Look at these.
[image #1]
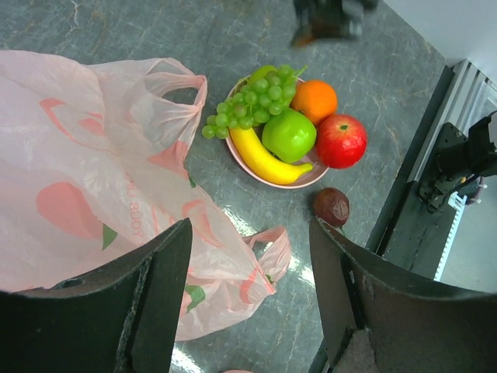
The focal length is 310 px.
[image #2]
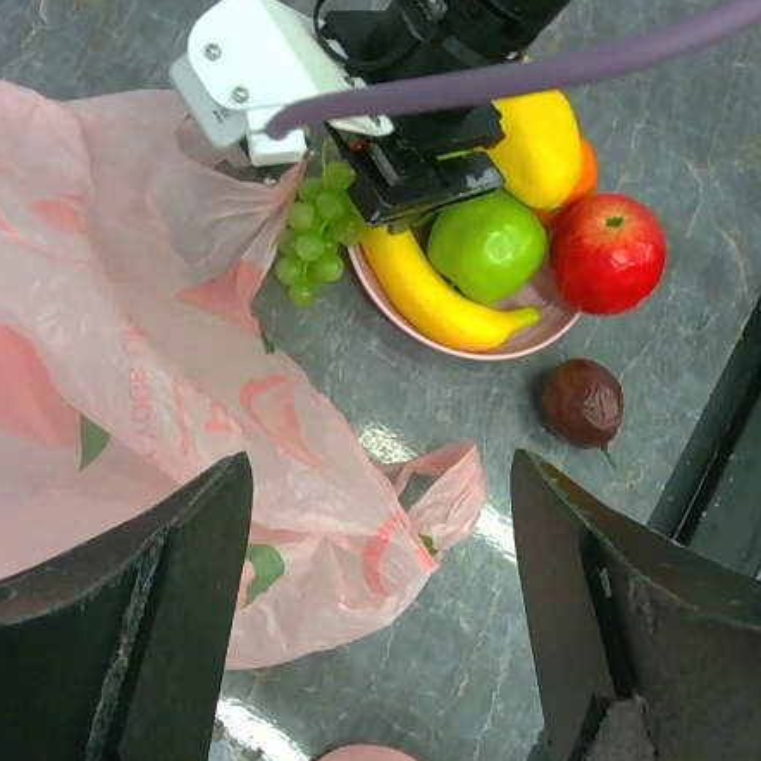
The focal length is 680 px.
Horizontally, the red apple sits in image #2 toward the right.
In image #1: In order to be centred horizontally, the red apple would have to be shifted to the left.
